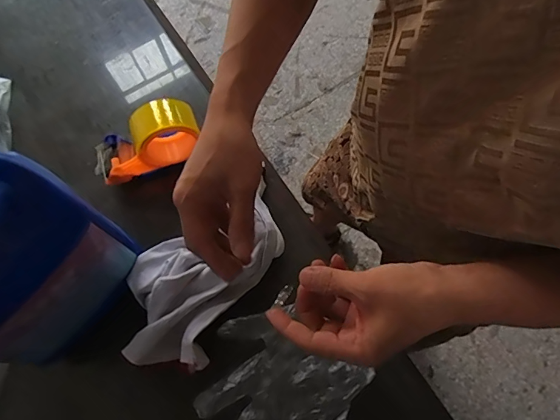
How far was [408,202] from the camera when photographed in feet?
1.193

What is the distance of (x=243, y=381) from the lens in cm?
50.3

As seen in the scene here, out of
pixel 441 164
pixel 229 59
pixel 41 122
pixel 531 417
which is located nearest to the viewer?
pixel 441 164

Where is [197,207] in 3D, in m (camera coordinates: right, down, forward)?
(-0.067, -0.002, 0.333)

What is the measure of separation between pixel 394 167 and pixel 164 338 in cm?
34.0

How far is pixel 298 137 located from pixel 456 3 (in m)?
1.317

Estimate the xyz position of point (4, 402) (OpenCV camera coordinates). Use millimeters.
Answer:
(-347, 242, 514)

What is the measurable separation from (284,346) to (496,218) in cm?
32.2

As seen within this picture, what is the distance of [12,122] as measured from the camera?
0.651m

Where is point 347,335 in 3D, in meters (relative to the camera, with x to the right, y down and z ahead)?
(0.053, 0.097, 0.316)

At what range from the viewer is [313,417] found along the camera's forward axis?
491mm

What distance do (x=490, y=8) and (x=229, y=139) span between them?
0.197m

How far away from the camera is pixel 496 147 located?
10.10 inches

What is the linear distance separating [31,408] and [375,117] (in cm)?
55.4

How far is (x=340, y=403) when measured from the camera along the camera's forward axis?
49.5 centimetres

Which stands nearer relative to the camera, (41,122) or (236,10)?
(236,10)

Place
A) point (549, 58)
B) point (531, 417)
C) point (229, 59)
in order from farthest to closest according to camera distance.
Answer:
point (531, 417) → point (229, 59) → point (549, 58)

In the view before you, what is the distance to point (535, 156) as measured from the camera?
23.1 centimetres

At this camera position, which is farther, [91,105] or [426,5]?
[91,105]

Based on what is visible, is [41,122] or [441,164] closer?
[441,164]

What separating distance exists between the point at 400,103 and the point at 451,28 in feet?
0.242

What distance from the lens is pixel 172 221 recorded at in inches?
24.96

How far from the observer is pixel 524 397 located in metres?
1.210
